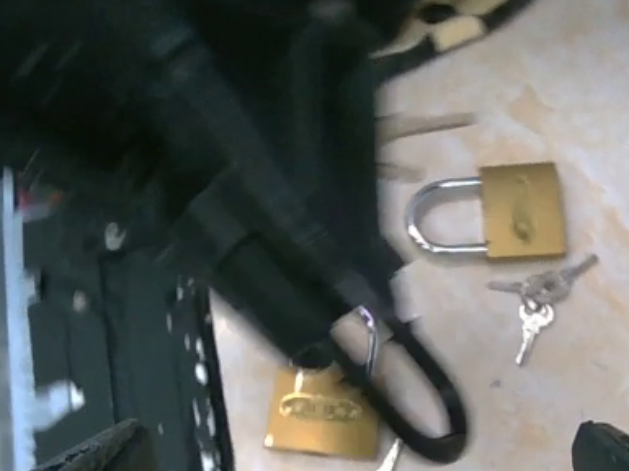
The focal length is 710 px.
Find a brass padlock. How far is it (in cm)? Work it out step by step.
Pixel: (515, 187)
Opposite edges: (405, 220), (562, 209)
Size in the image = √((562 − 405)² + (220 − 209)²) = 157 px
Actual size ≈ 10.1 cm
Depth = focal length × actual size / size in the image = 710 × 10.1 / 157 = 45.7 cm
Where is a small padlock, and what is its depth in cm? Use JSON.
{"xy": [322, 419], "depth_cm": 41.8}
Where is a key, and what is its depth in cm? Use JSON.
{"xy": [538, 313], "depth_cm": 44.2}
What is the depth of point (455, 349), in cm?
44.1
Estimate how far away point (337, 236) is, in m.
0.179
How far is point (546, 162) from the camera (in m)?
0.477
